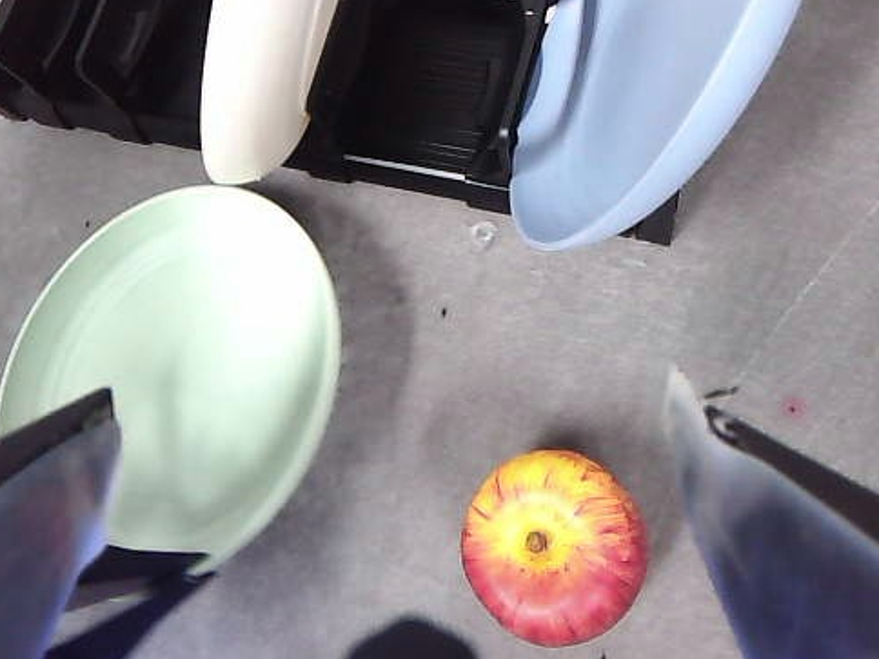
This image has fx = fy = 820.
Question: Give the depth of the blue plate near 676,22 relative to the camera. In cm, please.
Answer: 31.3 cm

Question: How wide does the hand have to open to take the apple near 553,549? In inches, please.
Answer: 2.6 in

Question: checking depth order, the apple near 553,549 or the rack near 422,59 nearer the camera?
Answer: the apple

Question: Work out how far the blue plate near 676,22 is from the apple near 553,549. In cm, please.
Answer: 20.3 cm

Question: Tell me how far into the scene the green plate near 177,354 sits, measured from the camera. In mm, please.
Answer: 429 mm

